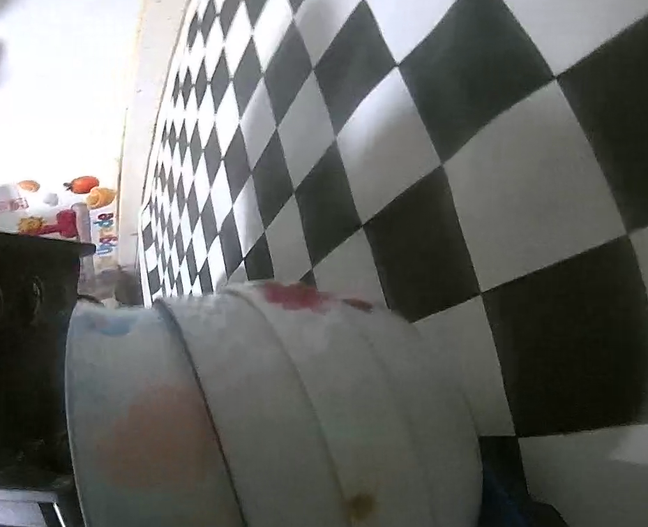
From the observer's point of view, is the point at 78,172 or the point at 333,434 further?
the point at 78,172

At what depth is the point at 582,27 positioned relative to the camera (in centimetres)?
7.7

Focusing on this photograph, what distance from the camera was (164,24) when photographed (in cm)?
39.8

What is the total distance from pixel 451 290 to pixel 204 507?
0.091 meters

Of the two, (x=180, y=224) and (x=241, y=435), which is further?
(x=180, y=224)

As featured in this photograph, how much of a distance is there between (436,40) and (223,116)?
20.8 cm

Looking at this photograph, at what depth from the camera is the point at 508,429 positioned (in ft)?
0.347

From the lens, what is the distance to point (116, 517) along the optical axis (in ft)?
0.186

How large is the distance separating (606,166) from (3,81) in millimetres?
576

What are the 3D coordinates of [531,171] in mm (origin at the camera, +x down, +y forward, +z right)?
(-24, 96, 50)

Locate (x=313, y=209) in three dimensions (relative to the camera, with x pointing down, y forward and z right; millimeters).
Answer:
(-25, 193, -5)

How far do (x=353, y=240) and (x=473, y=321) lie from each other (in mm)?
63

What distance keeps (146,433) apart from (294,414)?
28 millimetres

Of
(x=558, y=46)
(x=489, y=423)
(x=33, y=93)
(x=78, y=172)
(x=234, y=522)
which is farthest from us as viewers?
(x=78, y=172)

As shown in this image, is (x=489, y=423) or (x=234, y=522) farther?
(x=489, y=423)

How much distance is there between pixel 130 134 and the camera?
572 millimetres

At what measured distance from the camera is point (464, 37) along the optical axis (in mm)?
108

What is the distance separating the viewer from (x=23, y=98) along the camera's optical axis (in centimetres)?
42.3

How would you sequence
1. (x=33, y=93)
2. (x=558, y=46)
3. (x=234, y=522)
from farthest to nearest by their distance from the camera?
(x=33, y=93) → (x=558, y=46) → (x=234, y=522)

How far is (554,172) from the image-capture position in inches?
3.57

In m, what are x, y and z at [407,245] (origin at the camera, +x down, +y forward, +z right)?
(-0.006, 0.140, 0.027)

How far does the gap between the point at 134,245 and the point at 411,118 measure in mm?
957

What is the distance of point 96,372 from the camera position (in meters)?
0.073
